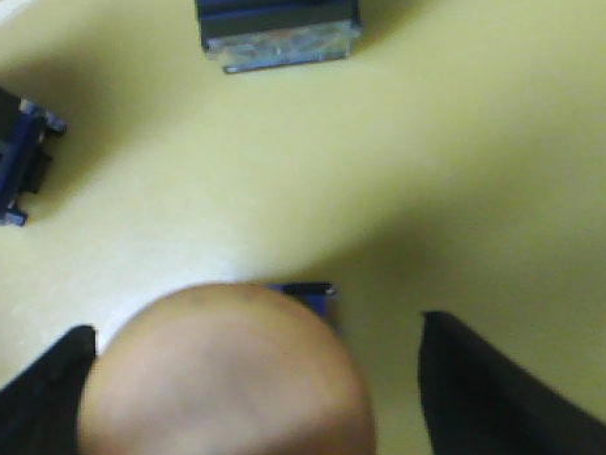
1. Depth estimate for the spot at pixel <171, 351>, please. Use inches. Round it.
3 in
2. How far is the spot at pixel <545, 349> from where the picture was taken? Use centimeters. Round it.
16 cm
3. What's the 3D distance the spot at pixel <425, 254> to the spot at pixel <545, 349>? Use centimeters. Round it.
3 cm
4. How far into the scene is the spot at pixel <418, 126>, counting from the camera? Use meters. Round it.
0.16 m
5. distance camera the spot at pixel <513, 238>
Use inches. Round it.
6 in
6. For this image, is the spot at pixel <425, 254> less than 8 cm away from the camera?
No
